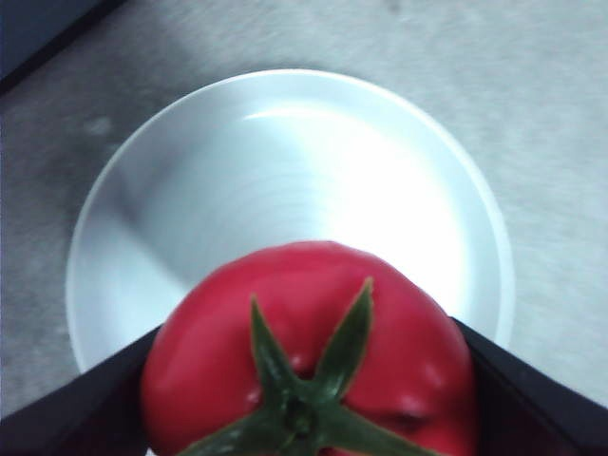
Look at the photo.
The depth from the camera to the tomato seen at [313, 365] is 8.8 centimeters.
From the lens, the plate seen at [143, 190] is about 18.2 centimeters away.
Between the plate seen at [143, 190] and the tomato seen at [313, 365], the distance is 12.5 centimeters.
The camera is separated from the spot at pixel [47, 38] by 17.8 centimeters.
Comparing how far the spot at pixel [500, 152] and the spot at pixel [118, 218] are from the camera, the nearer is the spot at pixel [118, 218].
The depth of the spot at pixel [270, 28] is 19.8 centimeters.
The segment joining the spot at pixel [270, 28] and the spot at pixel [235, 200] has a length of 8.0 centimeters.
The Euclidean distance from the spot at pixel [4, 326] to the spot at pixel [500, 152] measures 24.0 centimeters.
